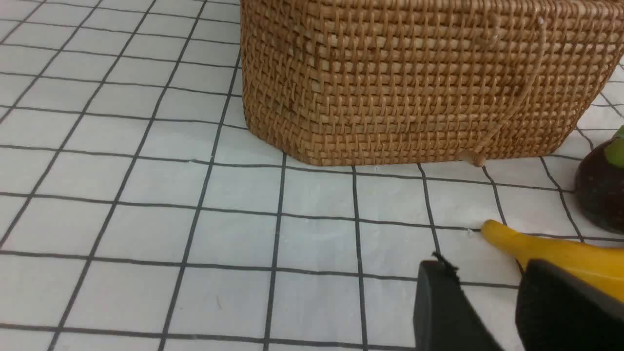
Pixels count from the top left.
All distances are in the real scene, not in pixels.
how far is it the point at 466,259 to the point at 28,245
Between the point at 466,259 and the point at 28,245, the distance is 24 centimeters.
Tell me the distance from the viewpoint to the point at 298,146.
The range from the camera to the point at 298,146 is 29 centimeters.
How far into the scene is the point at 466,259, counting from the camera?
In this image, the depth of the point at 466,259 is roughly 26 centimeters.
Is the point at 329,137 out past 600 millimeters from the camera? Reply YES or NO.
NO
